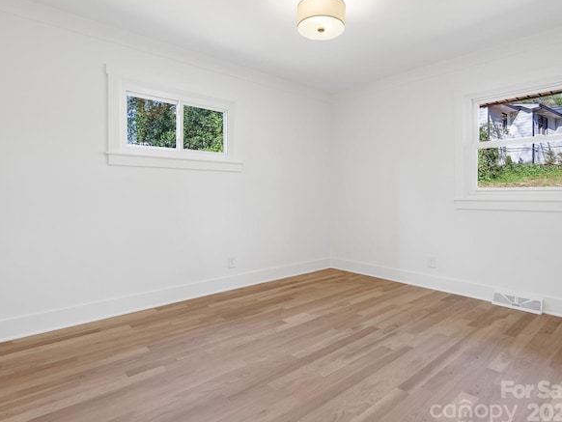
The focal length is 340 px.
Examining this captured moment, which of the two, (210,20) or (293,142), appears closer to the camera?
(210,20)

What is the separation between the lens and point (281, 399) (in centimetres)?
183

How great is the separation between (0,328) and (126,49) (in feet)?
8.39

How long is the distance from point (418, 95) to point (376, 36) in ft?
3.87

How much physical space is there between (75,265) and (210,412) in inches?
76.8

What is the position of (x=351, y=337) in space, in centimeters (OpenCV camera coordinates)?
(54, 97, 260)

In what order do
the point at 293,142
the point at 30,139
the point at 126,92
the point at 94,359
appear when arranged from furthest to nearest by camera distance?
the point at 293,142 → the point at 126,92 → the point at 30,139 → the point at 94,359

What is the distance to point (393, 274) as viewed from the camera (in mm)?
4310

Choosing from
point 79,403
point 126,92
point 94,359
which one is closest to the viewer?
point 79,403

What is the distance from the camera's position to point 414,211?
13.5ft

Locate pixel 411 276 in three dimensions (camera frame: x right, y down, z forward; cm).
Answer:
(161, 80, 412)

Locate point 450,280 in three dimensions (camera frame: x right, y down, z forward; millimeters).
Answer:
(1909, 781, 3768)

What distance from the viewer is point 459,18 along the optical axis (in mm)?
2842

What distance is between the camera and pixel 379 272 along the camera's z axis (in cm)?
447

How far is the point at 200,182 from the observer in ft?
12.2

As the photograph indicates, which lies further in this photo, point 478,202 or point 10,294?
point 478,202

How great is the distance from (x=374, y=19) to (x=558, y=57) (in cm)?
176

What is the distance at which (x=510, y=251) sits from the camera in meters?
3.34

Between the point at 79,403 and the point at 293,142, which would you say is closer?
the point at 79,403

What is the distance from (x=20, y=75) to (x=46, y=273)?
5.22 feet

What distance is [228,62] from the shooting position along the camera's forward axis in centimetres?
387

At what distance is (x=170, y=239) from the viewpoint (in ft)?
11.5

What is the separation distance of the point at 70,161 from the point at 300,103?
9.59 ft
